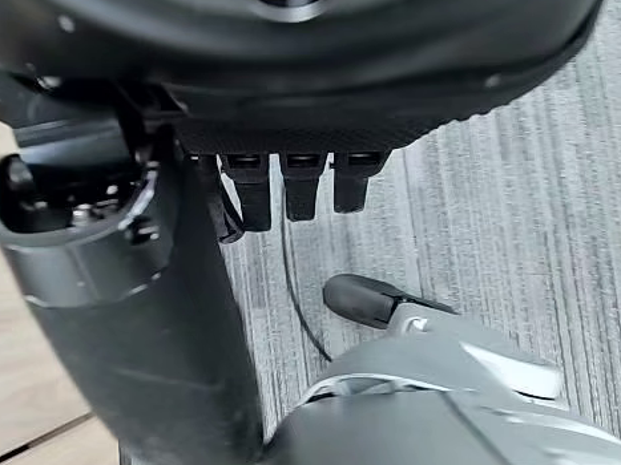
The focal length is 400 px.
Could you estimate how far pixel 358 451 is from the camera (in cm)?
8.5

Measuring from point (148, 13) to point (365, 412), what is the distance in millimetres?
93

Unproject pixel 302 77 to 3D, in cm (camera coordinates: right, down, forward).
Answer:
(-0.1, -1.9, 5.1)

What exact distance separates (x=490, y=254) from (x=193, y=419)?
1.847 ft

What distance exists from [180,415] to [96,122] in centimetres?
5.3

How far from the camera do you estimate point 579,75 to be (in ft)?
1.915

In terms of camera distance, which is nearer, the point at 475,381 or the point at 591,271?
the point at 475,381

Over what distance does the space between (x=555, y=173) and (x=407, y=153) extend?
18.8cm

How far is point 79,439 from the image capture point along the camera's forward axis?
0.528 meters

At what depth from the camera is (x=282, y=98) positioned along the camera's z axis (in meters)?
0.055

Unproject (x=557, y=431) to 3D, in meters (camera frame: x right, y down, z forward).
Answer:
(0.053, 0.043, 0.090)

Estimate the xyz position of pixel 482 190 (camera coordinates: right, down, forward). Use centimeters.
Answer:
(23.0, -5.5, 58.1)

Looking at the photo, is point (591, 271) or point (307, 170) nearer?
point (307, 170)

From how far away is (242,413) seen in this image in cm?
7.9

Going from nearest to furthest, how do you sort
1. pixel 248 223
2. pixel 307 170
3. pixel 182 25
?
pixel 182 25 < pixel 307 170 < pixel 248 223

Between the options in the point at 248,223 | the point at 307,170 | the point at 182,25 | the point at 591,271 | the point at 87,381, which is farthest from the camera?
the point at 591,271

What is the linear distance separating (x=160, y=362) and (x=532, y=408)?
0.094 meters

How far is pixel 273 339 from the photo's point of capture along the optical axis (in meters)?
0.591

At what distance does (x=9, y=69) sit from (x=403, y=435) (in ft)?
0.318

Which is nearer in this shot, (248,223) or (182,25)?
(182,25)

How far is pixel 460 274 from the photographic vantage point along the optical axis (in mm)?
572

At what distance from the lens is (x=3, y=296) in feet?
1.448

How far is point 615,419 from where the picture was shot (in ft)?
1.767
